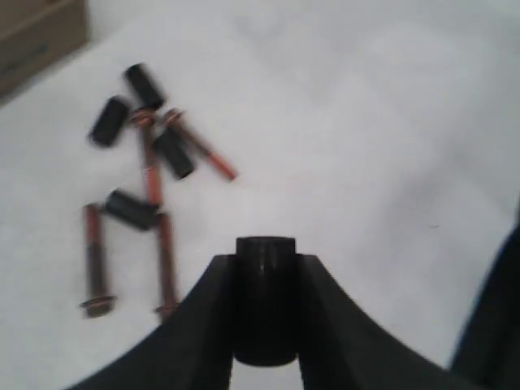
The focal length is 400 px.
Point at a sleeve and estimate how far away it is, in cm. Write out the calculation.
Pixel: (266, 313)
Opposite edges: (263, 366), (267, 237)
Apparent size = √((267 - 263)² + (366 - 237)²) = 129 px
Actual size ≈ 3.2 cm
Distance = focal length · actual size / apparent size = 400 · 3.2 / 129 = 9.9 cm
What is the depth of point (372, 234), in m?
0.338
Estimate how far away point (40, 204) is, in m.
0.266
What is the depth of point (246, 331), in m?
0.102
